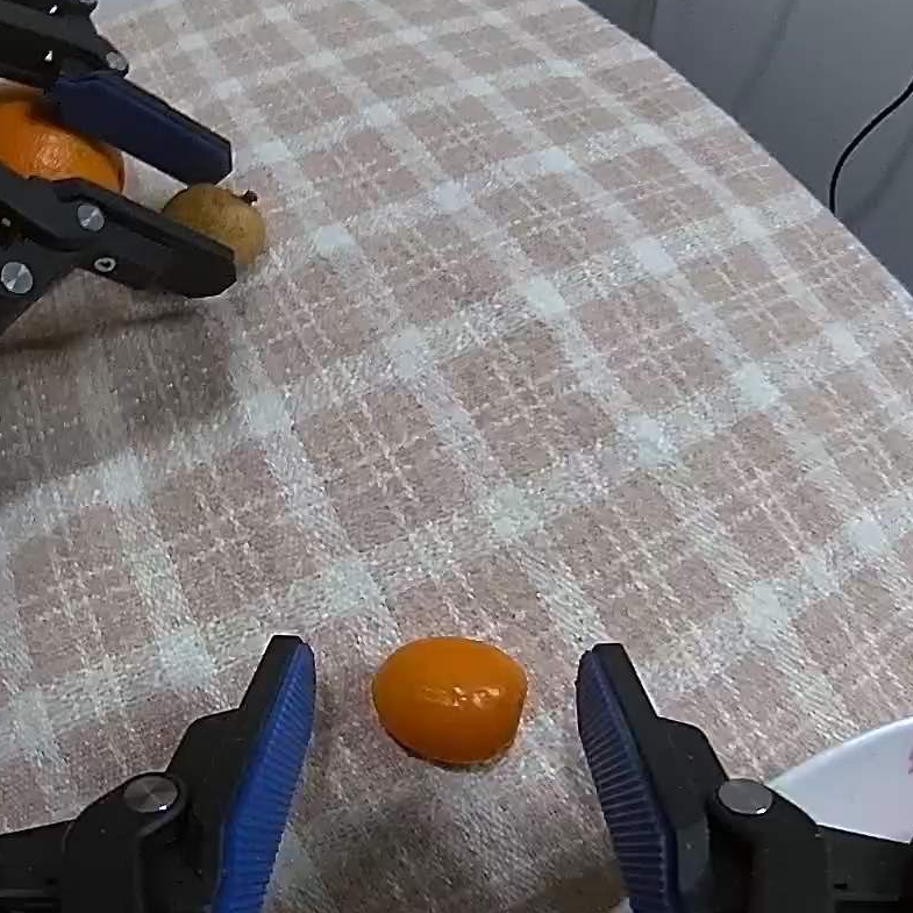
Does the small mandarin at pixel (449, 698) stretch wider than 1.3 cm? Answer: yes
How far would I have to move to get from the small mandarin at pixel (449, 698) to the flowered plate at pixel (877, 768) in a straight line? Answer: about 8.1 cm
